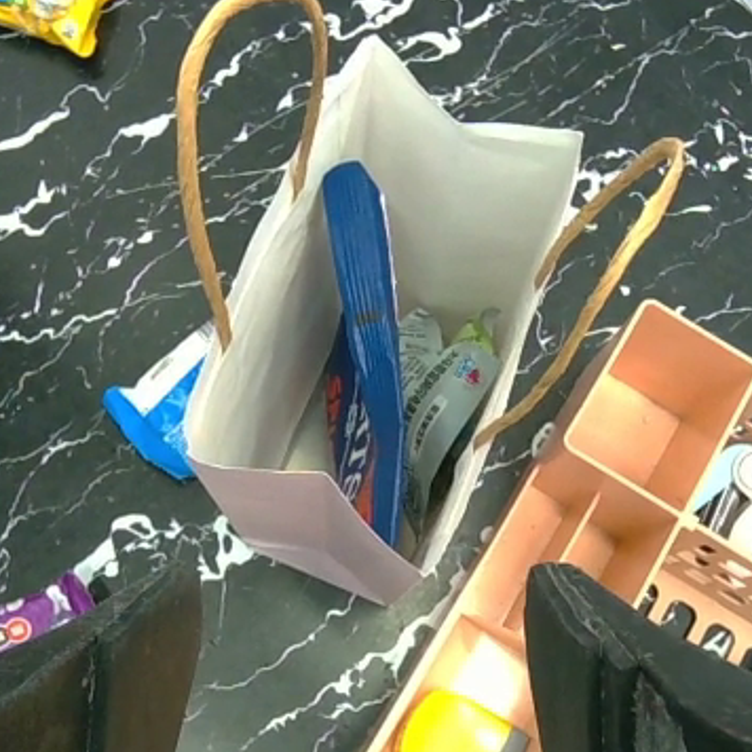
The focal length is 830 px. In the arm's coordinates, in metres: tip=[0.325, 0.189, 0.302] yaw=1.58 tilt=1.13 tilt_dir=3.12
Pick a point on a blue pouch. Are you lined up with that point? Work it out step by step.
Blue pouch: pixel (362, 364)
Spot straight below the gripper: (346, 652)
Error right in the picture ≈ 0.003 m
Error up in the picture ≈ 0.085 m
Picture right, in the arm's axes = (cos(yaw), sin(yaw)) = (cos(1.58), sin(1.58)) = (-0.009, 1.000)
Picture up, in the arm's axes = (-sin(yaw), cos(yaw)) = (-1.000, -0.009)
Move = error right × picture right + error up × picture up = 0.003 × (-0.009, 1.000) + 0.085 × (-1.000, -0.009) = (-0.085, 0.002) m
Goal = tip + move = (0.325, 0.189) + (-0.085, 0.002) = (0.240, 0.191) m
Distance to move = √((-0.085)² + 0.002²) = 0.085 m
Lined up (within 0.02 m)? 0.085 ≥ 0.02, so no
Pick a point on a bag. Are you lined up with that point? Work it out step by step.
Bag: pixel (476, 191)
Spot straight below the gripper: (346, 652)
Error right in the picture ≈ 0.041 m
Error up in the picture ≈ 0.149 m
Picture right, in the arm's axes = (cos(yaw), sin(yaw)) = (cos(1.58), sin(1.58)) = (-0.009, 1.000)
Picture up, in the arm's axes = (-sin(yaw), cos(yaw)) = (-1.000, -0.009)
Move = error right × picture right + error up × picture up = 0.041 × (-0.009, 1.000) + 0.149 × (-1.000, -0.009) = (-0.149, 0.040) m
Goal = tip + move = (0.325, 0.189) + (-0.149, 0.040) = (0.176, 0.229) m
Distance to move = √((-0.149)² + 0.040²) = 0.154 m
Lined up (within 0.02 m)? 0.154 ≥ 0.02, so no
